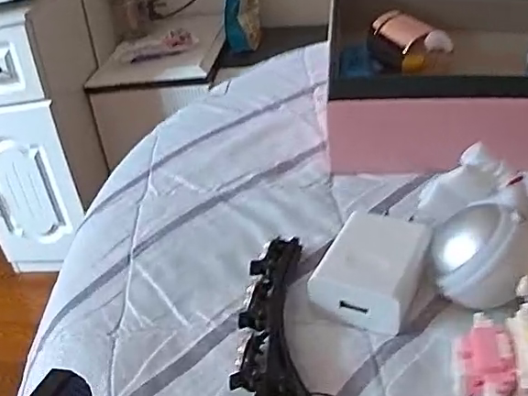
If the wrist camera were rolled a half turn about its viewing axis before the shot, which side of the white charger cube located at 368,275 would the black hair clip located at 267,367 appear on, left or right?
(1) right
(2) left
1
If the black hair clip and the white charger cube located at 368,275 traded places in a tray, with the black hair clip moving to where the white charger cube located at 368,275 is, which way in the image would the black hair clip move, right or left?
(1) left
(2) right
2
